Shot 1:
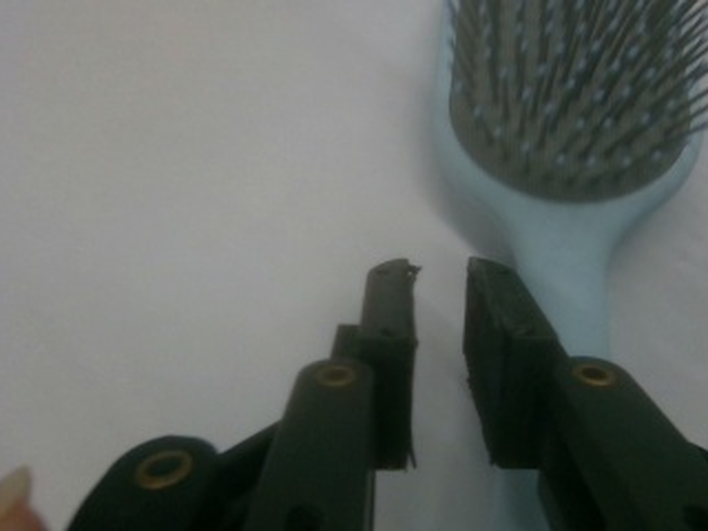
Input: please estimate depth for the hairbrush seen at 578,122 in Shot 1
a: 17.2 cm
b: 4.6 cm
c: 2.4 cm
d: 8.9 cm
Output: d
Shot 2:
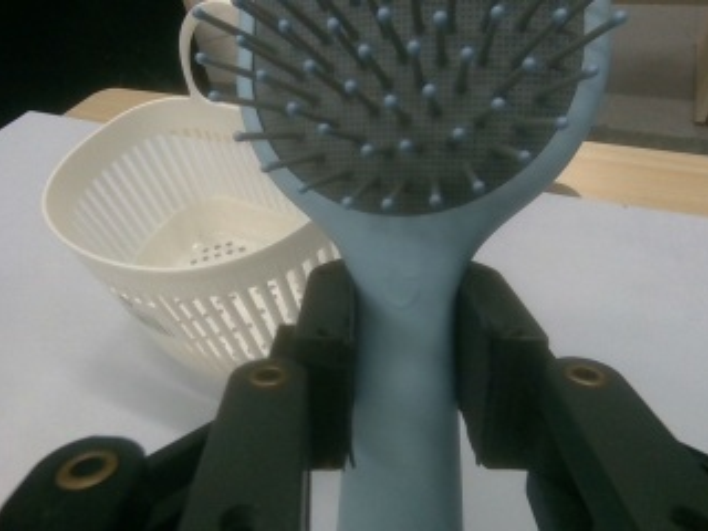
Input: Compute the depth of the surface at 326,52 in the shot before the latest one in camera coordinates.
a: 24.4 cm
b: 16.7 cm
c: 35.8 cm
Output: b
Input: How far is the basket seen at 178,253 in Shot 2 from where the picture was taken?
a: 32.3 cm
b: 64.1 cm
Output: a
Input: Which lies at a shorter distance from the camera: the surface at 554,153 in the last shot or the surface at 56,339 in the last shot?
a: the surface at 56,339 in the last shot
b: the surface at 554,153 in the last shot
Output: b
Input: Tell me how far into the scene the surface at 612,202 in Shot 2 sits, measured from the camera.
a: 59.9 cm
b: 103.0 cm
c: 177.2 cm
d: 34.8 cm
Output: d
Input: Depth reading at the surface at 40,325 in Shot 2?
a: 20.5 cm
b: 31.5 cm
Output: b
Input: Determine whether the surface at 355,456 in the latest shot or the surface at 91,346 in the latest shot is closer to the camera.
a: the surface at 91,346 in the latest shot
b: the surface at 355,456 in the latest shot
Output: b
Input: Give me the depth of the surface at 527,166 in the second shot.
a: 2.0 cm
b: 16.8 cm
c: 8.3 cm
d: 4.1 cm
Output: c
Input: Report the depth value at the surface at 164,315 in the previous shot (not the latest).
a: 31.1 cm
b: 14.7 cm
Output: b
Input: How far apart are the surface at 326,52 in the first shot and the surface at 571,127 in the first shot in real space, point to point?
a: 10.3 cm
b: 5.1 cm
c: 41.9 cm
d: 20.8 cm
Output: a
